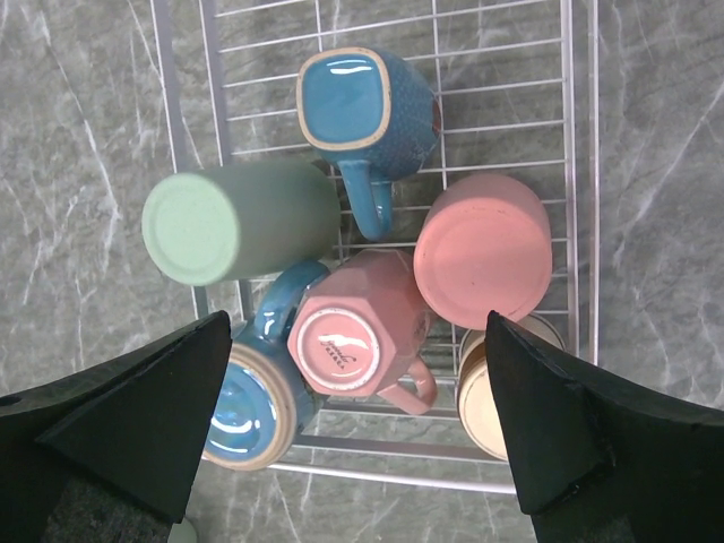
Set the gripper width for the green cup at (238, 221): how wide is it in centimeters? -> Probably around 6 centimeters.
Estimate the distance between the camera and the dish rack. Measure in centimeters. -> That's 34 centimeters.
